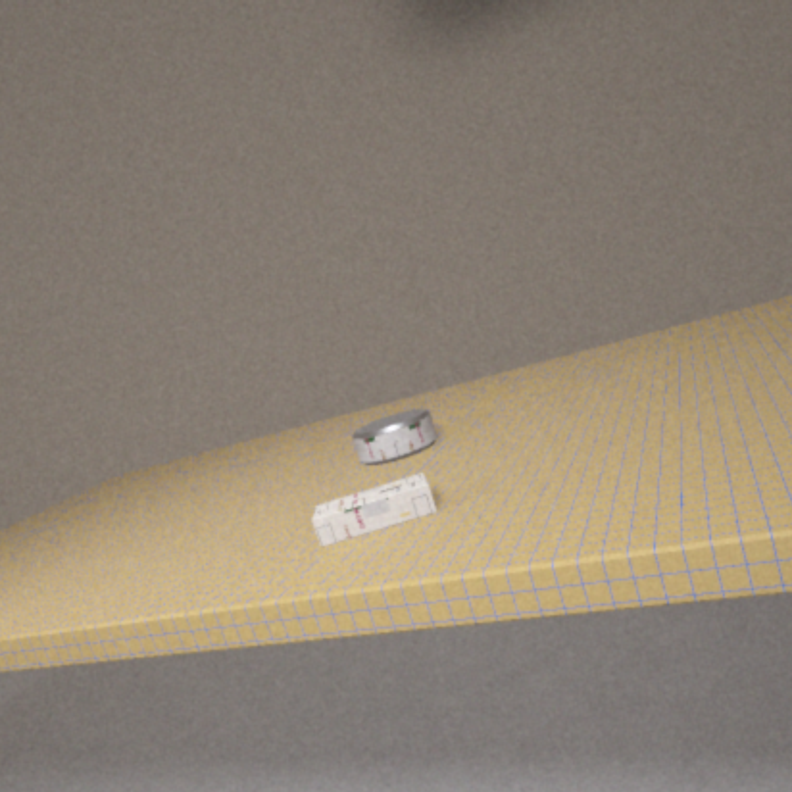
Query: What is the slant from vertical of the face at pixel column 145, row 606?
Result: 90°
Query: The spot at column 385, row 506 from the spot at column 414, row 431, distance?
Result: 22.5 centimetres
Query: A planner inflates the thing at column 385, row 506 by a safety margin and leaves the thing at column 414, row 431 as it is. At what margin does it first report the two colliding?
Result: 17.9 centimetres
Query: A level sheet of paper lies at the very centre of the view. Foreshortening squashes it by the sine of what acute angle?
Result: 7°
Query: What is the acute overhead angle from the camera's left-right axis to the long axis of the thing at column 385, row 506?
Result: 3°
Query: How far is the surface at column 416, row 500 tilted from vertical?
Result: 1°
